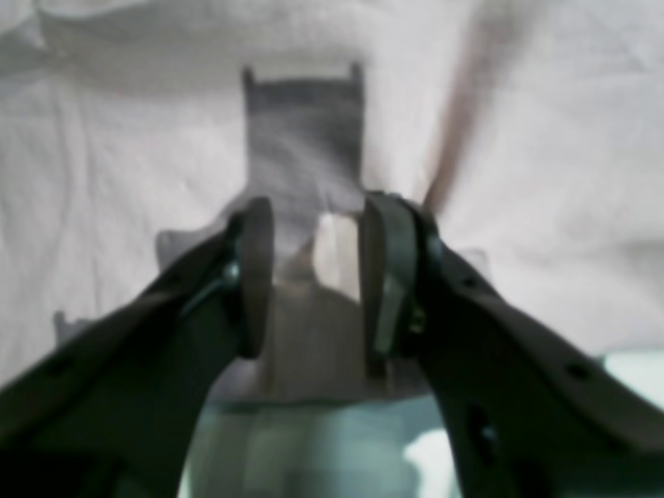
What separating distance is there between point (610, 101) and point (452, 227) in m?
0.07

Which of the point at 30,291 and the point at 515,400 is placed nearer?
the point at 515,400

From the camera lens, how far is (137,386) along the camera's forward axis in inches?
2.54

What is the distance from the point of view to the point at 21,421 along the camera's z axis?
0.05m

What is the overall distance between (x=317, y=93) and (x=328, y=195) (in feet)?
0.13

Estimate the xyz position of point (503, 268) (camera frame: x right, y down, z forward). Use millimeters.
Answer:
(62, 7, 137)

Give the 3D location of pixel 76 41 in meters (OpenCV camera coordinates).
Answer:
(-0.091, -0.074, 0.132)

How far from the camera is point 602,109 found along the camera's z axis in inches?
5.28

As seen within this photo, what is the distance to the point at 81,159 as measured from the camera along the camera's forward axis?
0.464 ft

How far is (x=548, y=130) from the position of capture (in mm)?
137

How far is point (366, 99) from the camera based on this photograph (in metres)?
0.14

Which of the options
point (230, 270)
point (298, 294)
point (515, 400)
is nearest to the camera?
point (515, 400)

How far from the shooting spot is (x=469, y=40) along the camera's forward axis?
13.3 centimetres

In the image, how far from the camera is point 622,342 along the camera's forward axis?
0.13 meters

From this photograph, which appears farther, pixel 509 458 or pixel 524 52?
pixel 524 52

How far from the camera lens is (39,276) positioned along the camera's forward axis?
5.54 inches

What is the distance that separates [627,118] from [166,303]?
16.0 cm

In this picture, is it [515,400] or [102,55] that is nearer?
[515,400]

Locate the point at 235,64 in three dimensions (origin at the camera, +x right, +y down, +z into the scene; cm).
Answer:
(-3.5, -6.7, 13.8)

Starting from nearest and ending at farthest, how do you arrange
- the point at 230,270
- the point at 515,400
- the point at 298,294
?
1. the point at 515,400
2. the point at 230,270
3. the point at 298,294

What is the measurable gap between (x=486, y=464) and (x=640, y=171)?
12.1cm

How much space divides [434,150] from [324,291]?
0.07 metres

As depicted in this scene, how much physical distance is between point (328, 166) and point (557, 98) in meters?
0.09
